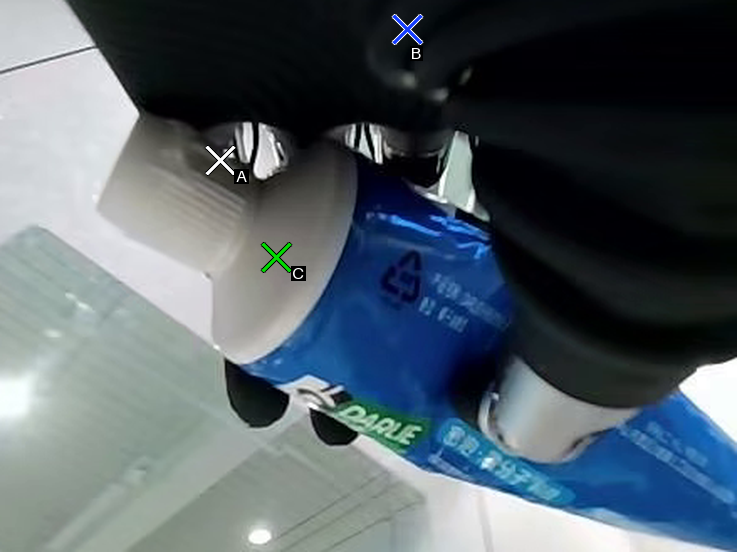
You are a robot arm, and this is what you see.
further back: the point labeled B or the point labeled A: The point labeled A
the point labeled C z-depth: 10.0 cm
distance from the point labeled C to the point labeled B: 4.8 cm
